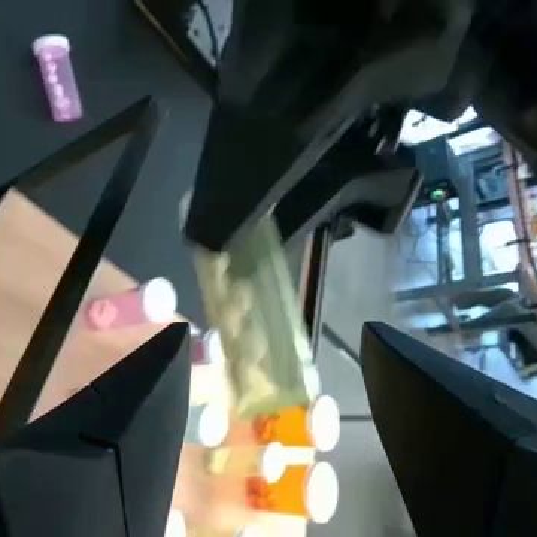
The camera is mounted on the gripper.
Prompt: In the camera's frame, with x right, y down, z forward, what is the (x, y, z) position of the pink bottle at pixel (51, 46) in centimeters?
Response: [-15.0, -17.1, 37.8]

